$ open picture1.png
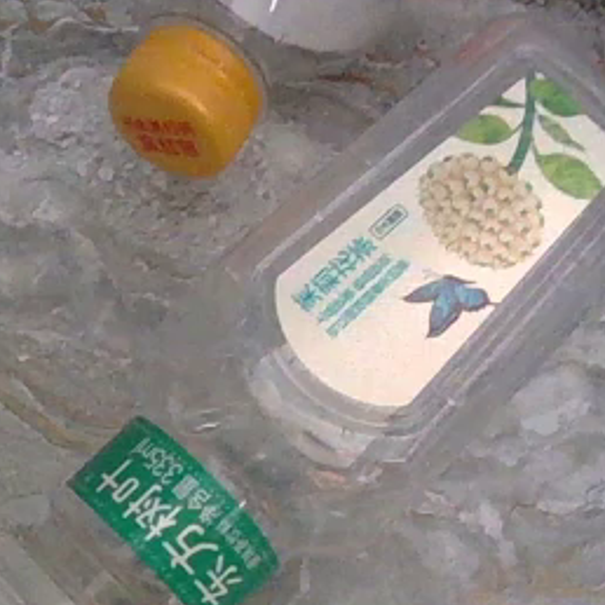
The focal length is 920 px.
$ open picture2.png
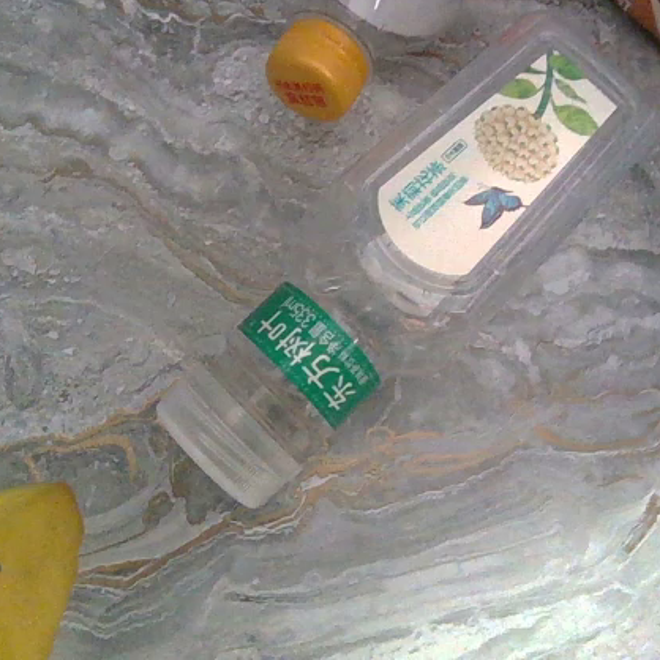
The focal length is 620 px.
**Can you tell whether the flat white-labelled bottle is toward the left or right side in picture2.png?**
right

